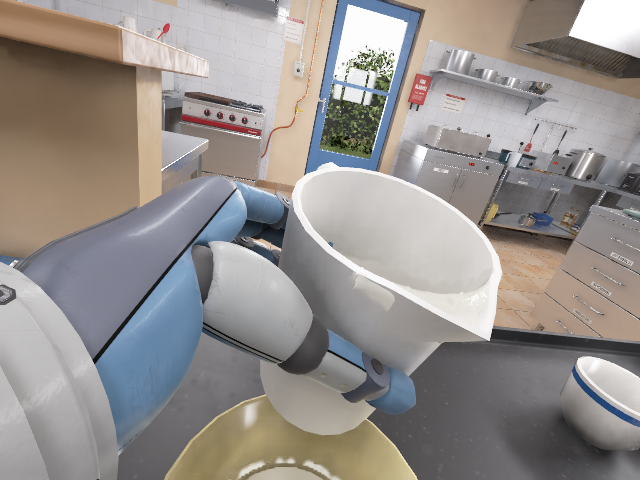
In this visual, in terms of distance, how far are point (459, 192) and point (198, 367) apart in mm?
3466

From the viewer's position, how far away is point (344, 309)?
0.099 meters

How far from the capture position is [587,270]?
1.747 m

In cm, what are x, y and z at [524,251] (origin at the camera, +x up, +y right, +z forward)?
(-13.4, 239.0, 362.4)

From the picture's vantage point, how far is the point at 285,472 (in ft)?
0.649

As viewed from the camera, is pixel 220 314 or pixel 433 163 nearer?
pixel 220 314

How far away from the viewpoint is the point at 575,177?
3.555 m

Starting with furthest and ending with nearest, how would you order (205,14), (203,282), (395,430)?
(205,14) → (395,430) → (203,282)

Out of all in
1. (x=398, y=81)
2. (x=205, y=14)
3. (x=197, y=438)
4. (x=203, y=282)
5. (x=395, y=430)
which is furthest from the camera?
(x=398, y=81)

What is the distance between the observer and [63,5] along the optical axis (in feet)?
9.285

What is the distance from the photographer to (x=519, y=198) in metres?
4.167

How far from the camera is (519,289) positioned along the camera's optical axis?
263.8cm

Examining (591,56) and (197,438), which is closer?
(197,438)

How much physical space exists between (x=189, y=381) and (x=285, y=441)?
11.2 cm

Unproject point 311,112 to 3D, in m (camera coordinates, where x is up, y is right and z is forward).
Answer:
(1.415, -0.094, 3.443)

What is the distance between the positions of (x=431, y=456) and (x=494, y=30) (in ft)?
13.912

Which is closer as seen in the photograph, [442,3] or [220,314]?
[220,314]

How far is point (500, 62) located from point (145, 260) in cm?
437.9

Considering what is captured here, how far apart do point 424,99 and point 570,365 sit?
361.3cm

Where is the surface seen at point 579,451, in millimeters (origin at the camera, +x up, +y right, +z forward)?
(-196, 241, 288)

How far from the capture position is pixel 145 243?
0.068 m

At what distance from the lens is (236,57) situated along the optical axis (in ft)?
10.308

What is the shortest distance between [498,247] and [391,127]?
1851mm
